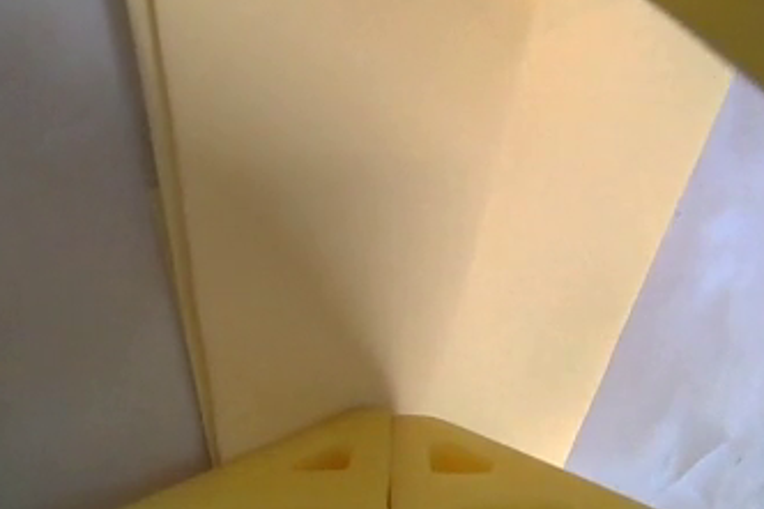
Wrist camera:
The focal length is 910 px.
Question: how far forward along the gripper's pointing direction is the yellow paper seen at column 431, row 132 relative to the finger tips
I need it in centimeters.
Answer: Still 1 centimeter.

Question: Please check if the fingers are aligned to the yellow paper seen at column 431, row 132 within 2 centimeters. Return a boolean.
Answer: False

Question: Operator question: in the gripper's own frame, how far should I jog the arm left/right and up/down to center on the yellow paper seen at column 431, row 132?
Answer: It's 0.4 centimeters right and 3.3 centimeters up.

